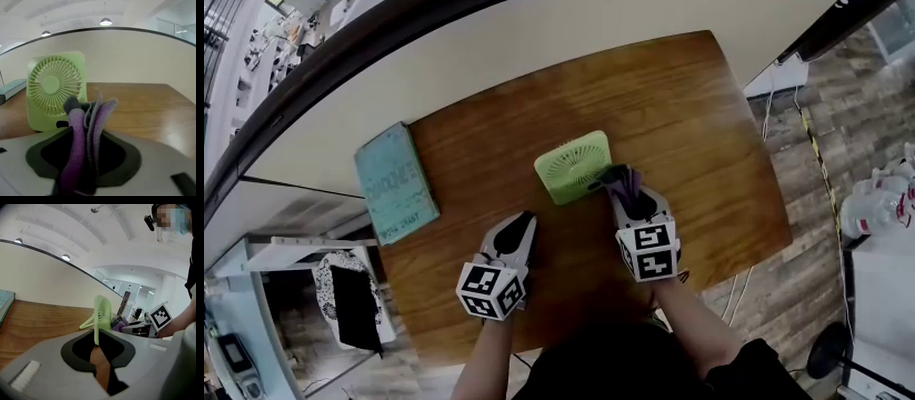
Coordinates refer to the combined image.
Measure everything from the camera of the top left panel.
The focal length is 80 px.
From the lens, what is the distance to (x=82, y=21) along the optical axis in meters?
3.68

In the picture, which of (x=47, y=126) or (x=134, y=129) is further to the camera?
(x=134, y=129)

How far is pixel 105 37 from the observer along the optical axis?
305 mm

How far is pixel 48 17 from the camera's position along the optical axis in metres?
2.56

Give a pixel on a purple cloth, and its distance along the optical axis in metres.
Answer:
(93, 117), 0.089 metres

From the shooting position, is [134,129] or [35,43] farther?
[35,43]

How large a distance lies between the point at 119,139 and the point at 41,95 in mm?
145

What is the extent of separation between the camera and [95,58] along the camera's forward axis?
13.99 inches

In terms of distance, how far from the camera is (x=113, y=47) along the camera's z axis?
0.33 m

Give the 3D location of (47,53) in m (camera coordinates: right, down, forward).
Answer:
(-0.270, -0.239, 0.337)

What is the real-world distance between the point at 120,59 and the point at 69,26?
242.07 inches

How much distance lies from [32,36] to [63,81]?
5876mm

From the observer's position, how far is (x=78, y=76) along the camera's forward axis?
0.434 ft

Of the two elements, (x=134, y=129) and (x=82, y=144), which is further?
(x=134, y=129)

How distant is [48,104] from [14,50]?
59.9 cm

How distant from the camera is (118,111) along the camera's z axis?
0.747 ft

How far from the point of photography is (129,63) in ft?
1.18

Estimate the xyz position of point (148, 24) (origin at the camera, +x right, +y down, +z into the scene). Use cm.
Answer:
(197.9, -254.1, 203.3)
